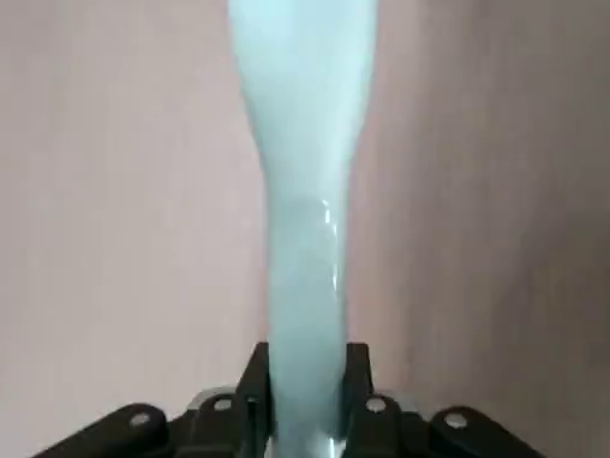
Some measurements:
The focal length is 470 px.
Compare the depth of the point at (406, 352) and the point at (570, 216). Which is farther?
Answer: The point at (406, 352) is the more distant one.
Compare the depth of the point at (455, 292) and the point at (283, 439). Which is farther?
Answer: The point at (455, 292) is the more distant one.
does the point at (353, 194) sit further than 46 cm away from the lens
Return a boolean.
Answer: False
